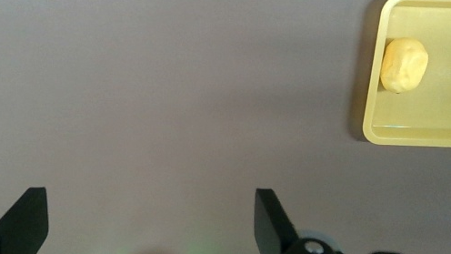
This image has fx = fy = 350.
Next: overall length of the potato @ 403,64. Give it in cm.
It measures roughly 8.9 centimetres.
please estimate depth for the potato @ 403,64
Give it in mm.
550 millimetres.
